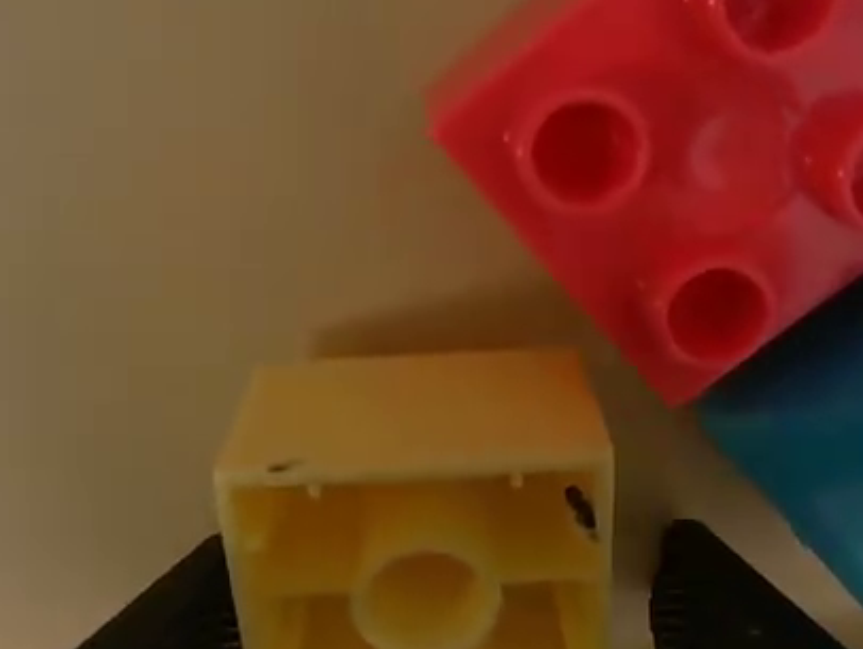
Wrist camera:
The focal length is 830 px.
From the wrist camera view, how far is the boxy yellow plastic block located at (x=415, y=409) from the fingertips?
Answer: 30 millimeters
